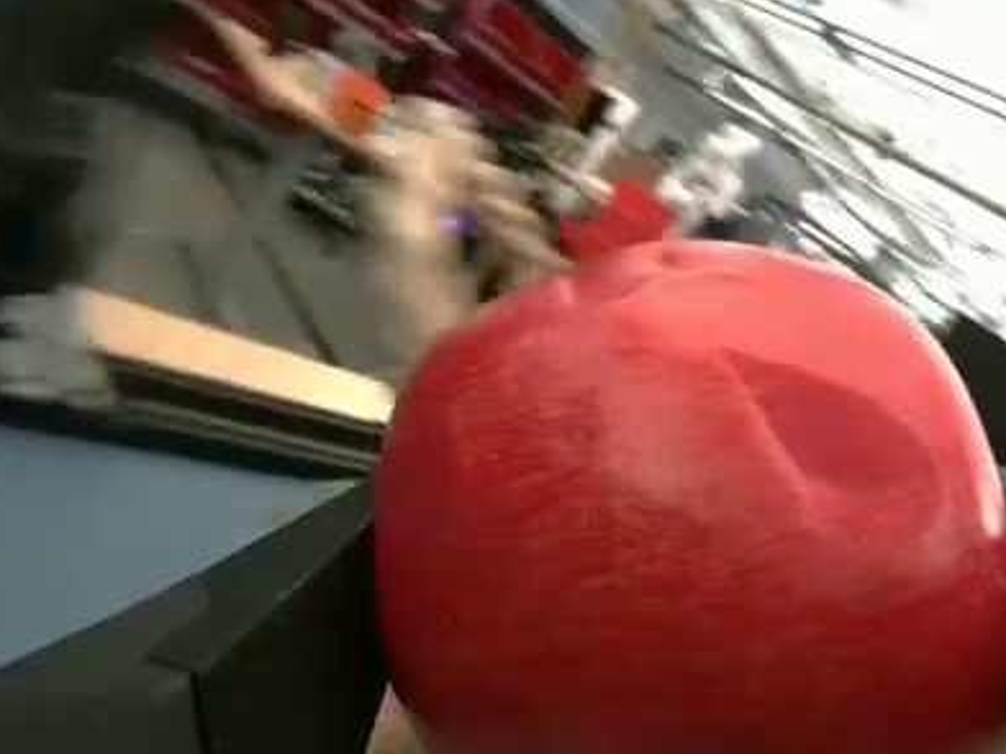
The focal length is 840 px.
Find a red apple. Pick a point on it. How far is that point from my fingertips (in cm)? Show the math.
Where the fingertips would meet: at (684, 502), depth ≈ 10.9 cm
Red apple: at (694, 532), depth ≈ 7.4 cm
Ahead = object depth − fingertip depth = 7.4 − 10.9 = -3.5 cm
Right of the fingertips ≈ -0.3 cm
Down from the fingertips ≈ -0.3 cm
Straight-line distance = √(ahead² + right² + down²) = √((-3.5)² + (-0.3)² + (-0.3)²) = 3.5 cm
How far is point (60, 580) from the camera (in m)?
0.383
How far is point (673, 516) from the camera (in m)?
0.074
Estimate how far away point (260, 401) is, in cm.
60.2
